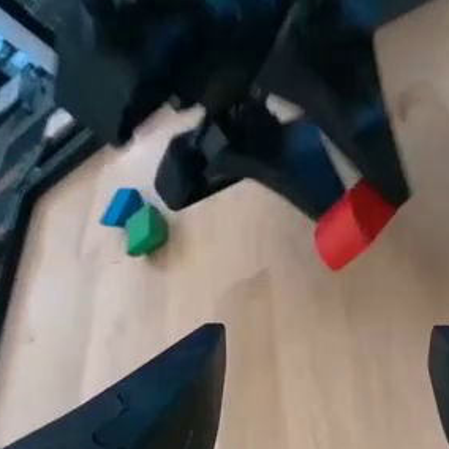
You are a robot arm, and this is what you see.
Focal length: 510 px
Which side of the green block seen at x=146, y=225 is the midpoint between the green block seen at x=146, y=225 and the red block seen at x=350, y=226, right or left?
right
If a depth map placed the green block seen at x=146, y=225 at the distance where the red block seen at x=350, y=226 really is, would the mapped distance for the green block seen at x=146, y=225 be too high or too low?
too low
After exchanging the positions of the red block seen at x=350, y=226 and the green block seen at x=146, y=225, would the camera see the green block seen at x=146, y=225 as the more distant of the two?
no
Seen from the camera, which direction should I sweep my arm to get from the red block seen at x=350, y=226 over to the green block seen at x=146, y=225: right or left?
left
